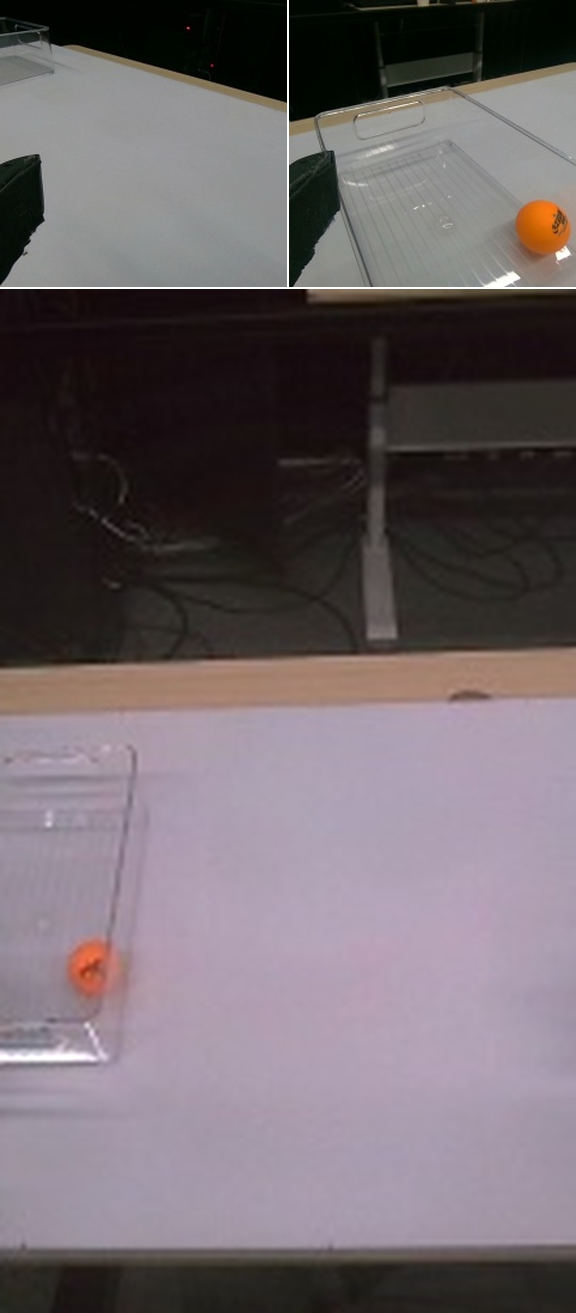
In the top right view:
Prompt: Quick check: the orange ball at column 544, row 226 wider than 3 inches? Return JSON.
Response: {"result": false}

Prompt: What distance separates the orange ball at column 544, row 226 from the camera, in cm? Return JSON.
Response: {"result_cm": 18.5}

